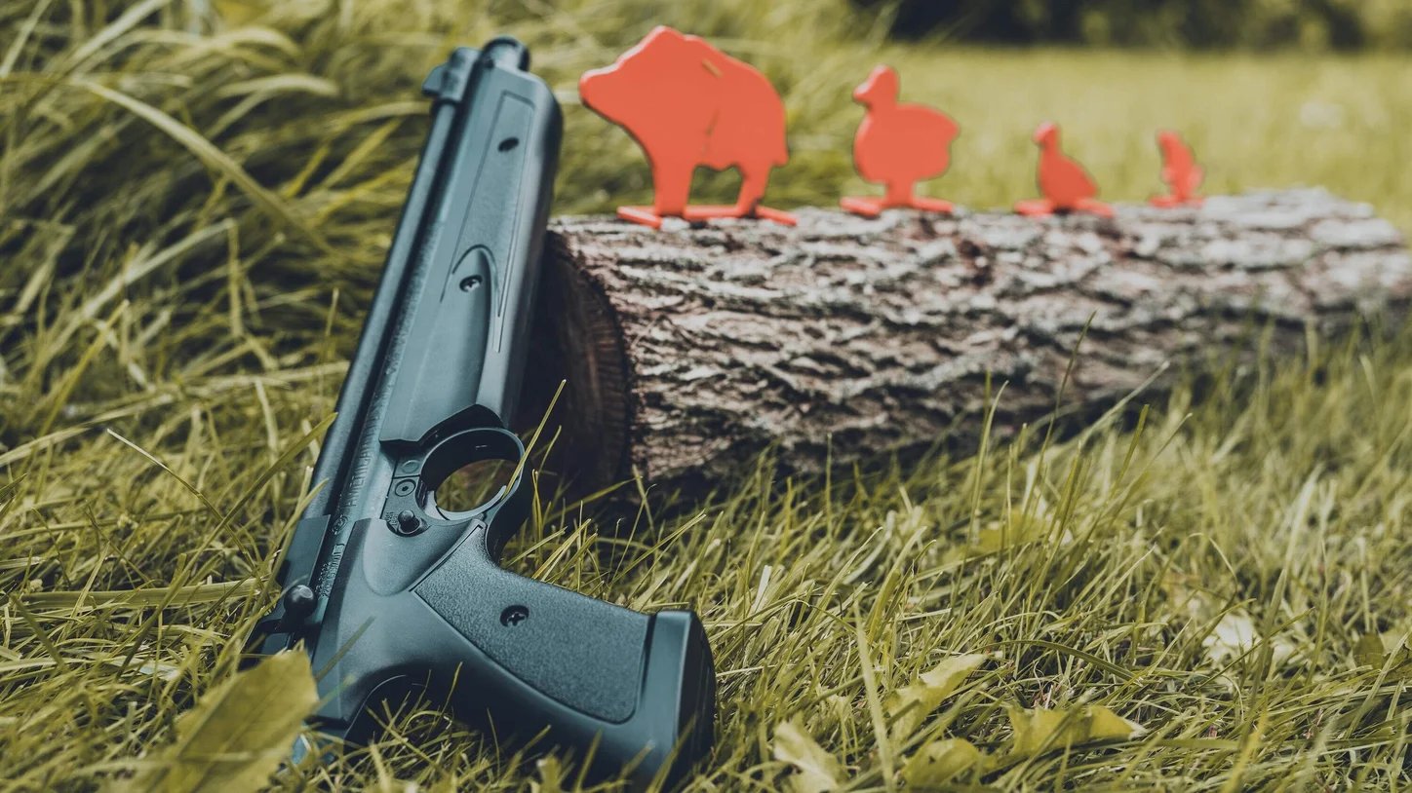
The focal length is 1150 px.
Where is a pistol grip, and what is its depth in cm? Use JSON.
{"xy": [529, 662], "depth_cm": 39.9}
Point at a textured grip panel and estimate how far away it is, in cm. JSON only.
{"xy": [544, 632], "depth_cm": 40.3}
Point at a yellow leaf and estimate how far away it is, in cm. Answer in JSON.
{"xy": [1066, 729], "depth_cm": 40.5}
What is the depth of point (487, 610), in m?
0.414
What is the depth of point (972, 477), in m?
0.592
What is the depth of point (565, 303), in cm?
54.5
